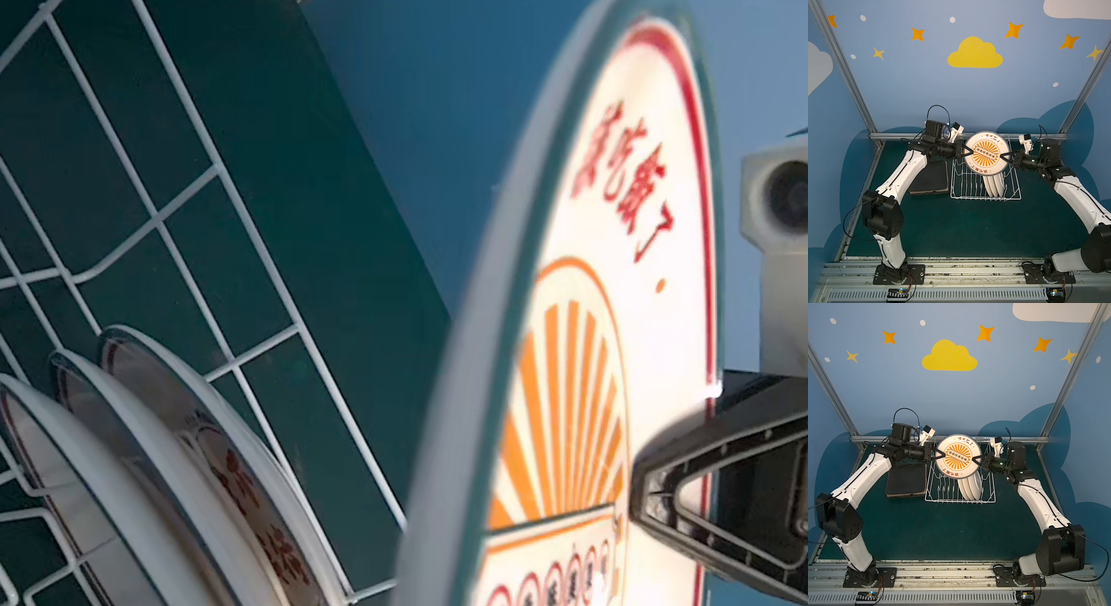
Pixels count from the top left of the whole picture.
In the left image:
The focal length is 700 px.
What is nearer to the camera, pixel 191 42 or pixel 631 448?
pixel 631 448

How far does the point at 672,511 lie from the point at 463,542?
0.147 meters

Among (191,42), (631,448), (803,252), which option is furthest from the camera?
(191,42)

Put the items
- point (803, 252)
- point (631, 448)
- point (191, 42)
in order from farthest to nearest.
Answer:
point (191, 42) → point (803, 252) → point (631, 448)

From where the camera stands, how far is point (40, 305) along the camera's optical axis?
37.2 cm

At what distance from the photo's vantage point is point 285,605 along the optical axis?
21.9 centimetres

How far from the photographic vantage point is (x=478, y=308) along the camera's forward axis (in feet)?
0.262

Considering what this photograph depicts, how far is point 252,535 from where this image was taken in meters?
0.229

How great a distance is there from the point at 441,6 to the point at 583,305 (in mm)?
592

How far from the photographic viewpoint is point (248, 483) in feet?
0.782

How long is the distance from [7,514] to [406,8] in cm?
54.2

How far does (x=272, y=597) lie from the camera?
21.3 centimetres

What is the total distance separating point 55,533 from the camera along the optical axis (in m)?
0.331

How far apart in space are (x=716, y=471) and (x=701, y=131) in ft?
0.303

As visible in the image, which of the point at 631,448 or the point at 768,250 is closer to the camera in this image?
the point at 631,448

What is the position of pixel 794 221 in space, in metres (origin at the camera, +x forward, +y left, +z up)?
(0.214, -0.119, 0.022)

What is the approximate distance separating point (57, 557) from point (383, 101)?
520 mm

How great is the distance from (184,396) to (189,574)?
70 millimetres

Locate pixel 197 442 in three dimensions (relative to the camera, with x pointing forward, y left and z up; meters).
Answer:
(0.246, 0.072, -0.048)

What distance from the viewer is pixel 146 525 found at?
200mm

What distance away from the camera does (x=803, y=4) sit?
56.3 cm

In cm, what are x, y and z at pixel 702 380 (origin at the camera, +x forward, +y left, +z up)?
(21.2, -9.3, -2.4)
